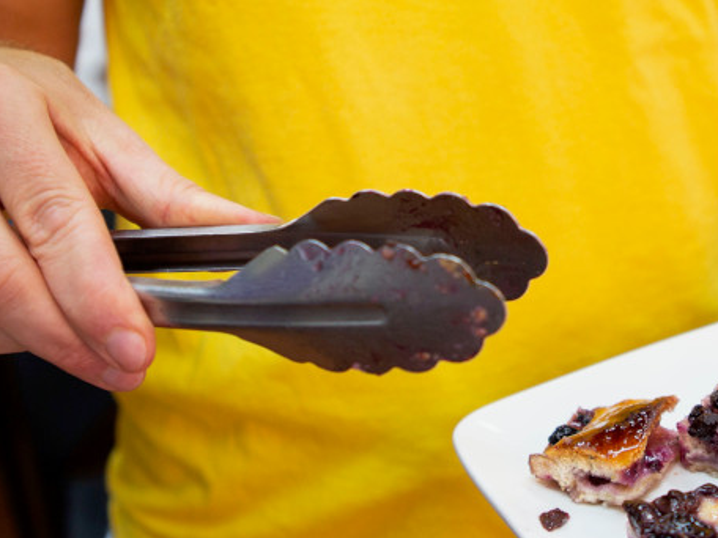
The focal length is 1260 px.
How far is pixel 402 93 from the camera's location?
2.71 ft

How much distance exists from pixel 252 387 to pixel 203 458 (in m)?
0.09

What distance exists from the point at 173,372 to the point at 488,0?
35 centimetres

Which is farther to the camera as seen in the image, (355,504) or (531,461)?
(355,504)

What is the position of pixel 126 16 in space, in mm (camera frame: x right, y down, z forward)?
(-158, -175, 894)

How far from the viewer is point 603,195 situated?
34.8 inches

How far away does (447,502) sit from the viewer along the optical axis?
96cm

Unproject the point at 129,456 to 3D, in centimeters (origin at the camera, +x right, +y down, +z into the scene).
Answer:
(-18, 15, 108)

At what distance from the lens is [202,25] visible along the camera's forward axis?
32.7 inches

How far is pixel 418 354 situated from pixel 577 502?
0.18 m

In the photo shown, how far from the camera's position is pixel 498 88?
833mm

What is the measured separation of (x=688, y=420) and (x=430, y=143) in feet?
0.81

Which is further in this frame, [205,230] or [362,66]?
[362,66]

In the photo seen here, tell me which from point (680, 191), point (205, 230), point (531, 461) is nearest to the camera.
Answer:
point (205, 230)

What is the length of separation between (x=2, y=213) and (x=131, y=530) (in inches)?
19.9

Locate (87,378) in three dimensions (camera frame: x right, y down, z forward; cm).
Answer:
(-13, 5, 67)

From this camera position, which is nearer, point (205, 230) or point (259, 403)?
point (205, 230)

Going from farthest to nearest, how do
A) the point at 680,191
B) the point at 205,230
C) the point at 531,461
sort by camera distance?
the point at 680,191 > the point at 531,461 > the point at 205,230

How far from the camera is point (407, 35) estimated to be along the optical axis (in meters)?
0.81

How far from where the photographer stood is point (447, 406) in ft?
3.01

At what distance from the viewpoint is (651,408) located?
81 centimetres

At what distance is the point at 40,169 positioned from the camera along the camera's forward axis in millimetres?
628

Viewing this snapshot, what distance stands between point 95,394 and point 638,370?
1.31m
